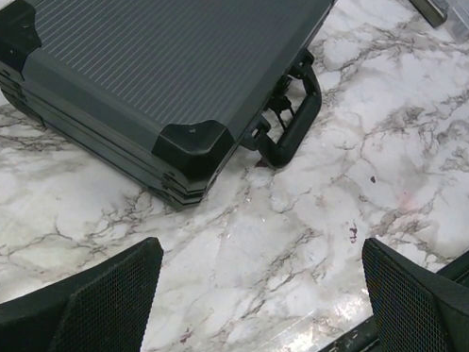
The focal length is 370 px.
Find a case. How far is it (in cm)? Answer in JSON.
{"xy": [162, 54], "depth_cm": 31.0}
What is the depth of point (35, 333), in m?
0.07
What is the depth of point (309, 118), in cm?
45.1
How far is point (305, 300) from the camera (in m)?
0.39
